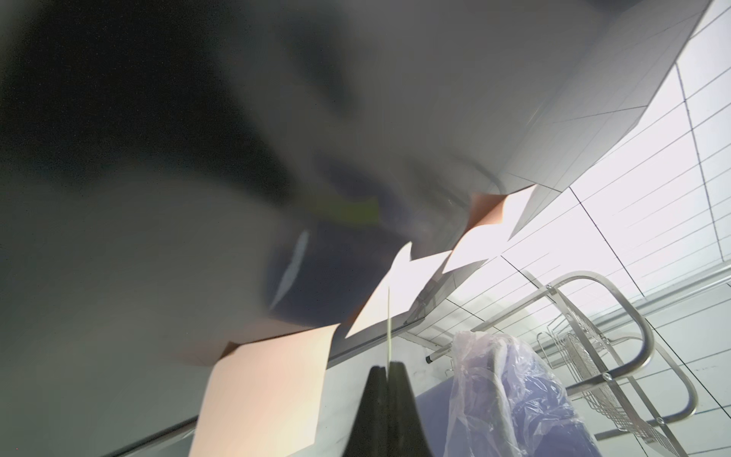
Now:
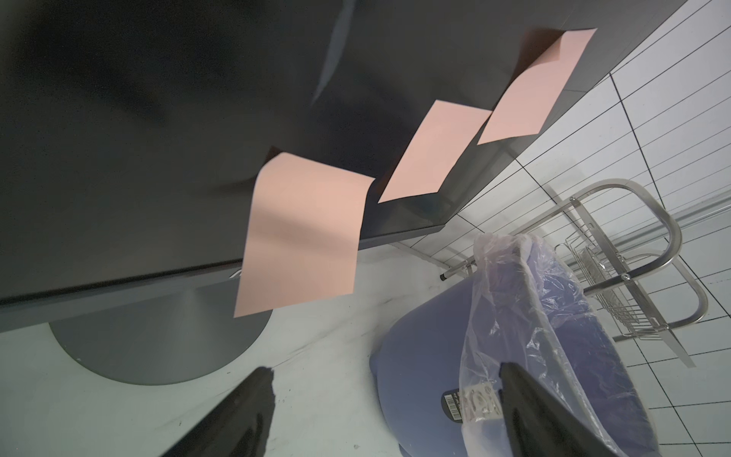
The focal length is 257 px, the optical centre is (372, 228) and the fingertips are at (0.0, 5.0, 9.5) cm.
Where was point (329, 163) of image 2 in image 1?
[288, 333]
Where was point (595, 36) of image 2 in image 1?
[536, 190]
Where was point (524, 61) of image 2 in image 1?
[472, 222]
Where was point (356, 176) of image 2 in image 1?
[318, 330]
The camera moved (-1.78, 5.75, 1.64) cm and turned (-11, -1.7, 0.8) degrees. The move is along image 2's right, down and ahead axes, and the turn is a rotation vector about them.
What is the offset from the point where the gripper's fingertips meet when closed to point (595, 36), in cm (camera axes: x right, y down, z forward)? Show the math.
In image 1: (536, 190)
Lens distortion: small, but non-square pixels can throw off triangulation
Estimated depth ~ 18.9 cm
Right of the camera ~ 16.4 cm
Down from the camera ~ -13.3 cm
Offset = (right, down, depth) - fingertips = (16.4, -13.3, 18.9) - (0.0, 5.0, 9.5) = (16.4, -18.3, 9.4) cm
Is that point where the fingertips would close? no
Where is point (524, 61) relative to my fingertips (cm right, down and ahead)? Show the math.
In image 1: (472, 222)
Lens distortion: small, but non-square pixels can throw off triangulation
Estimated depth ~ 15.9 cm
Right of the camera ~ 9.4 cm
Down from the camera ~ -9.7 cm
Offset = (right, down, depth) - fingertips = (9.4, -9.7, 15.9) - (0.0, 5.0, 9.5) = (9.4, -14.7, 6.4) cm
Is that point where the fingertips would close? no
